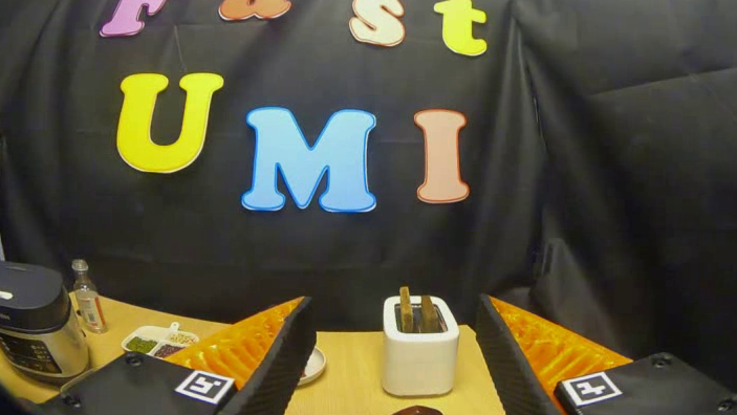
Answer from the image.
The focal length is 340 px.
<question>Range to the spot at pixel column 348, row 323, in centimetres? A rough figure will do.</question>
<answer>98 centimetres.</answer>
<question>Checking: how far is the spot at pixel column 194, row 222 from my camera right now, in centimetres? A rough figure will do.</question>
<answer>87 centimetres.</answer>
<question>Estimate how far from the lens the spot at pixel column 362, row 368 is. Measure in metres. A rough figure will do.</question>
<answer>0.65 metres.</answer>
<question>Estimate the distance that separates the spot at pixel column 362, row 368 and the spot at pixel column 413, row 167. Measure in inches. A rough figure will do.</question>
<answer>26 inches.</answer>
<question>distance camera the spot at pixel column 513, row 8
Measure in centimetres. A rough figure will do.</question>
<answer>110 centimetres.</answer>
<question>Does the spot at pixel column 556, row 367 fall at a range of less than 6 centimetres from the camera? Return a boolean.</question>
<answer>False</answer>
